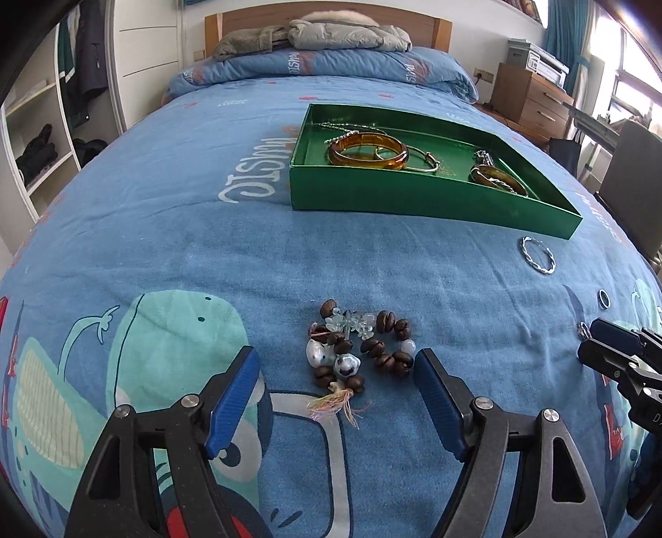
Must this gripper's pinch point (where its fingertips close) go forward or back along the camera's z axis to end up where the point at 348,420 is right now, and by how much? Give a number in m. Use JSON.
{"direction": "back", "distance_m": 0.029}

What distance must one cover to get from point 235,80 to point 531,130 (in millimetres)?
1795

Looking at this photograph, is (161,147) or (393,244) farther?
(161,147)

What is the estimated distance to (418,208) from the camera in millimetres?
178

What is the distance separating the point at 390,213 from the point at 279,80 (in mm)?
949

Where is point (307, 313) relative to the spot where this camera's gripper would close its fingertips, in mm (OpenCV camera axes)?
(-15, -18, 0)

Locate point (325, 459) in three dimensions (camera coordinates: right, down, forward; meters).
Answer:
(-0.005, 0.077, 0.091)

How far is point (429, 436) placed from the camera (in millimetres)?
96

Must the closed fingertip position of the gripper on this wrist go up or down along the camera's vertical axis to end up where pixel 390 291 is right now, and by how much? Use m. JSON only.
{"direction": "up", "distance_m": 0.029}

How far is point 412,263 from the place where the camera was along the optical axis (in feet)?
0.503

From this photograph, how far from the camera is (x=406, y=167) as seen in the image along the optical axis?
218 millimetres

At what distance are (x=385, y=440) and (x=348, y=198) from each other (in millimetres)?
150

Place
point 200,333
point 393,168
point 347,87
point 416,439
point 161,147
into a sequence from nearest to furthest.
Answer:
point 416,439
point 200,333
point 393,168
point 161,147
point 347,87

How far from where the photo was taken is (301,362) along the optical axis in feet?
0.380

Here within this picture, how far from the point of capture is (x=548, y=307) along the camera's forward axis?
13.5cm

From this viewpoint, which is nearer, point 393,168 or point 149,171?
point 393,168

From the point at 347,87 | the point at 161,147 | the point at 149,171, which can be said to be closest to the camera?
the point at 149,171

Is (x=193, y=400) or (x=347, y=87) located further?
(x=347, y=87)

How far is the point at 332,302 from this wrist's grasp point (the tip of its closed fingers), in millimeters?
24

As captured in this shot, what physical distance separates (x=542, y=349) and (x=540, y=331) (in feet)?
0.042

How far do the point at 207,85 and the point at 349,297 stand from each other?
1.302m

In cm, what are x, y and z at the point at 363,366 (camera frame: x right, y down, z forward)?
(1.3, 4.0, 11.6)

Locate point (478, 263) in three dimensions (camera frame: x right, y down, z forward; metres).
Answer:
(0.098, -0.012, 0.156)

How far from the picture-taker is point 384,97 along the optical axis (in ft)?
1.774

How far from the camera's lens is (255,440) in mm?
93

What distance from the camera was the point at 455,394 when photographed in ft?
0.247

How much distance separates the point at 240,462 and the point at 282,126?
1.215ft
